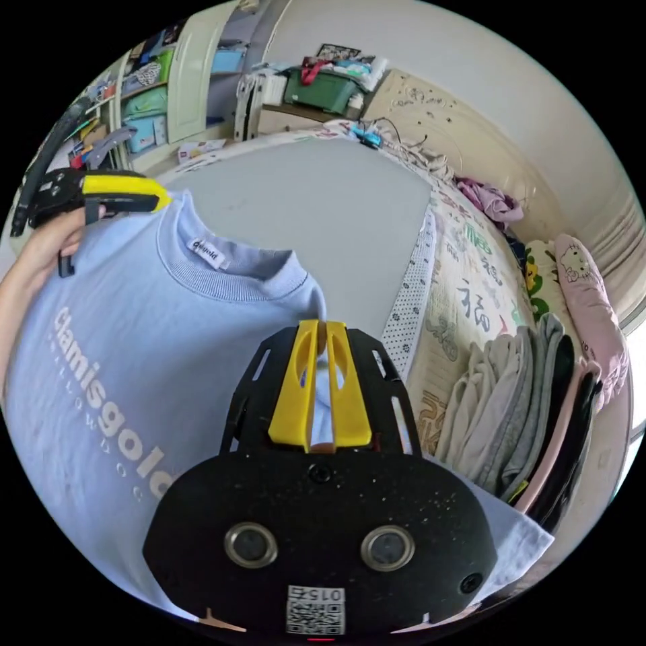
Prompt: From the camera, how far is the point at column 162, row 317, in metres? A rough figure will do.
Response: 0.17 metres

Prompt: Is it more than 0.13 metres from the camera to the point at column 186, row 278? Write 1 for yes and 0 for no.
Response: 1

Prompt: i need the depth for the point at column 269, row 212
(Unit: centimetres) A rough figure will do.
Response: 27 centimetres

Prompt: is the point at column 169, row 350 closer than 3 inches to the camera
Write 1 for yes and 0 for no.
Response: 0

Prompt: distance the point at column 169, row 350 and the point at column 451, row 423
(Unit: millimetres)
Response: 357 millimetres

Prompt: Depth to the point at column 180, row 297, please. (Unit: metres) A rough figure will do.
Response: 0.18 metres

